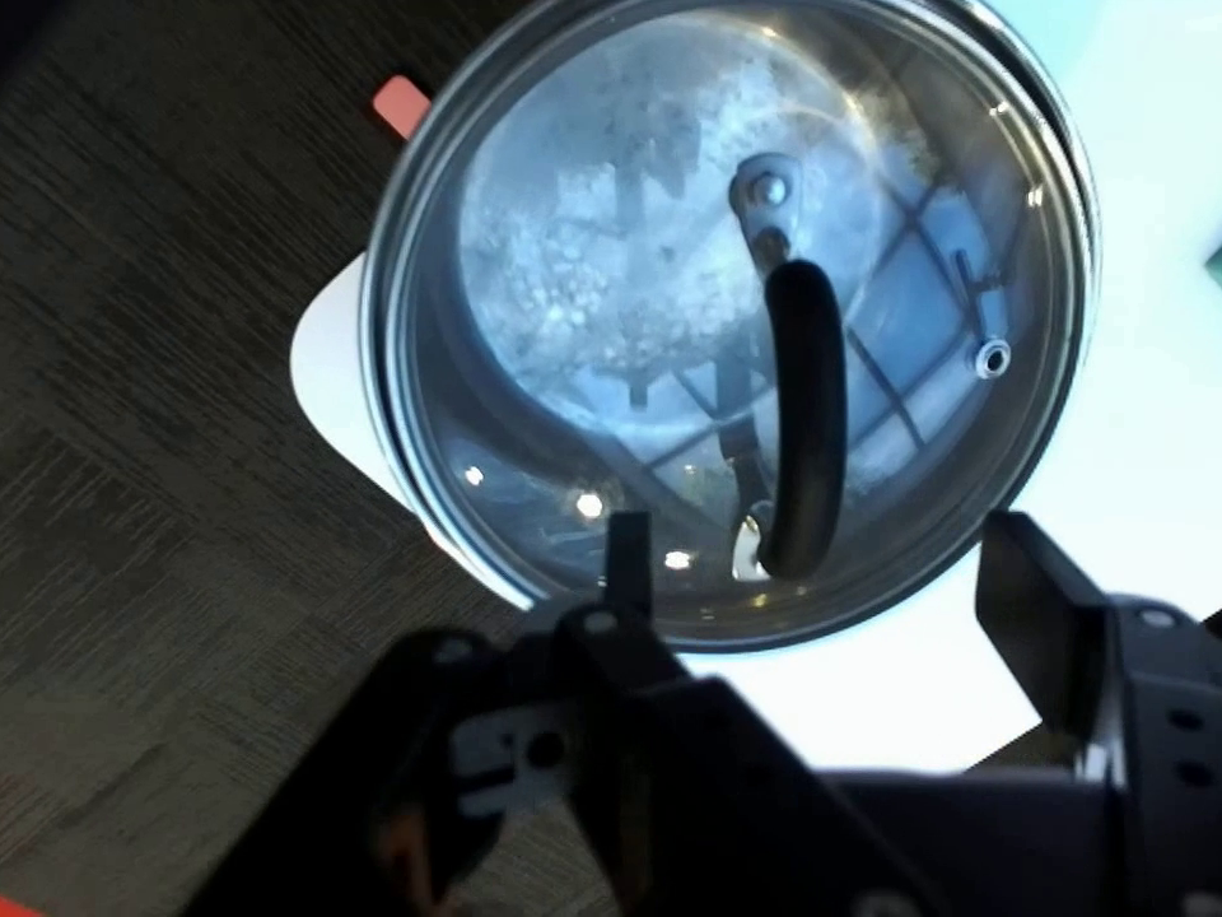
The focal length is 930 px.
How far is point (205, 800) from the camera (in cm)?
125.9
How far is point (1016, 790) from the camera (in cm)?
9.5
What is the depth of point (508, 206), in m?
0.293
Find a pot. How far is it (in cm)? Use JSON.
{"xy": [733, 269], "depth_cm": 31.2}
